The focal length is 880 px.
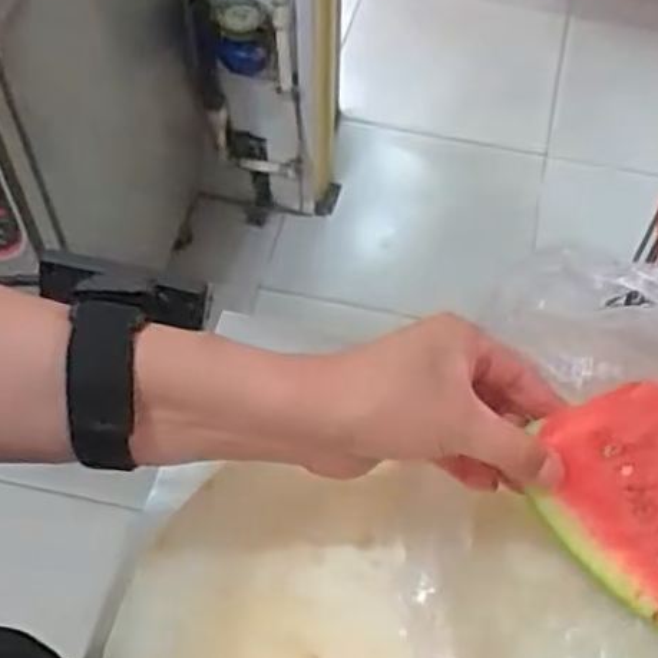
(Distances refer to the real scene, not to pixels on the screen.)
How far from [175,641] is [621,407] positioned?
0.229 metres

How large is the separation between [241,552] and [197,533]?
0.025 meters

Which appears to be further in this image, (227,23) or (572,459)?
(227,23)

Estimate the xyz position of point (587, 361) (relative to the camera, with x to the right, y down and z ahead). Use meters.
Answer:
(0.111, 0.015, 0.375)

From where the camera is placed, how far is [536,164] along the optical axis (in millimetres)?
1999

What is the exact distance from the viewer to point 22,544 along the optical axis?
57.4 centimetres

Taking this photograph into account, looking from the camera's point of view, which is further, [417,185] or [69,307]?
[417,185]

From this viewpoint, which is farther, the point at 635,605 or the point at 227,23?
the point at 227,23

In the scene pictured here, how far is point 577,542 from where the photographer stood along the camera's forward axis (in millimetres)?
373

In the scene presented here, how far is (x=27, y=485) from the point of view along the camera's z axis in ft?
1.876

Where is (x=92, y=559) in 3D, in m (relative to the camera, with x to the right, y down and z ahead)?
(-0.159, 0.156, 0.579)

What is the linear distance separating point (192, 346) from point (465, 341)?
0.371 ft

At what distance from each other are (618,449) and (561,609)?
0.101 m

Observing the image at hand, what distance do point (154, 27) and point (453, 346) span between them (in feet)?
4.435

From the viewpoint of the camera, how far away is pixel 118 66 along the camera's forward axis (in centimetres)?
164.5

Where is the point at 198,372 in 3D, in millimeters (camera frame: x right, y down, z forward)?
(-49, 18, 336)

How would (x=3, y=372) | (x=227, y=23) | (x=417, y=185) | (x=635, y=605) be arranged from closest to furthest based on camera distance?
(x=3, y=372) < (x=635, y=605) < (x=227, y=23) < (x=417, y=185)

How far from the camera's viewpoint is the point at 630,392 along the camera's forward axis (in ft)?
1.163

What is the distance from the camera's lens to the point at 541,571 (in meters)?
0.421

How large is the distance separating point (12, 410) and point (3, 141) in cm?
71.3

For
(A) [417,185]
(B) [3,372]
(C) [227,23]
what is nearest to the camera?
(B) [3,372]

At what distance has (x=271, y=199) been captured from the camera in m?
1.822

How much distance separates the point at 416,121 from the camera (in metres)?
2.336
